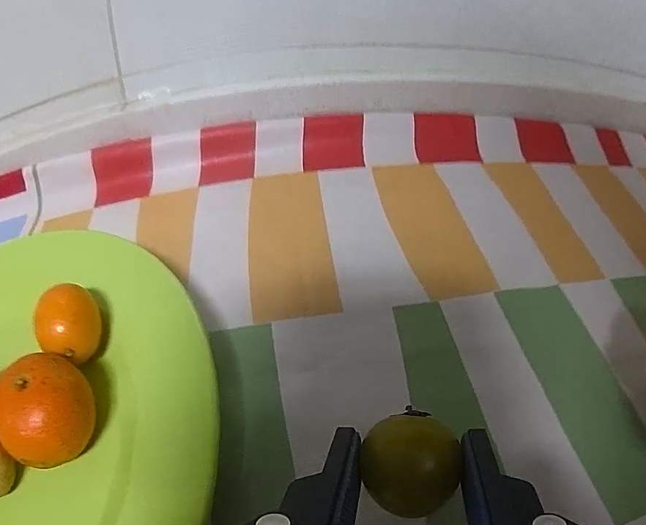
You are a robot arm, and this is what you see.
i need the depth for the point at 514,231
Roughly 0.224 m from the viewpoint.
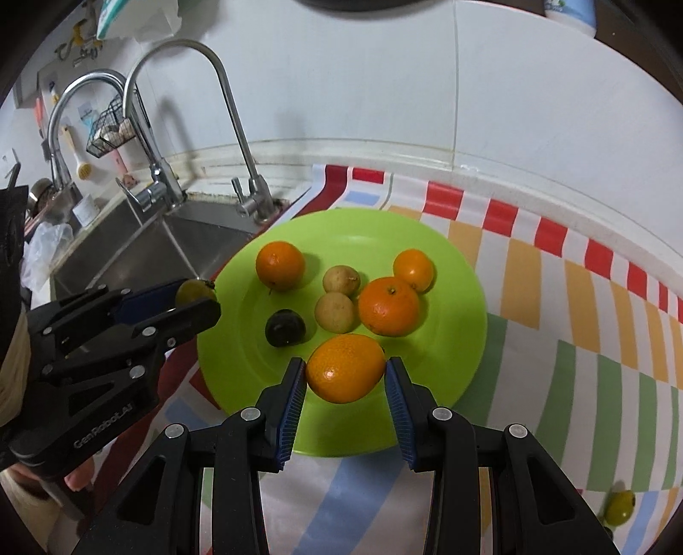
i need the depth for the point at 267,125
Roughly 0.324 m from the viewpoint.
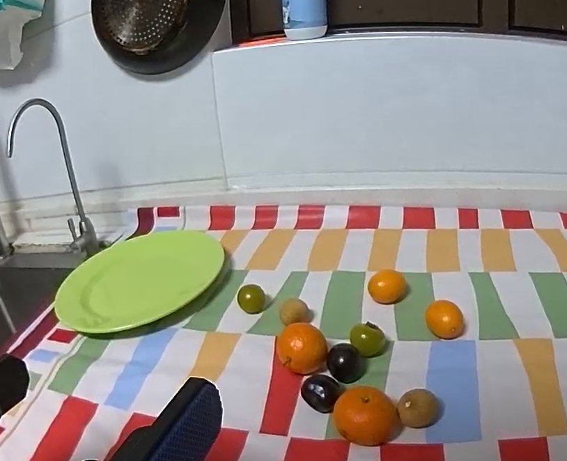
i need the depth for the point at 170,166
Roughly 0.657 m from the viewpoint.
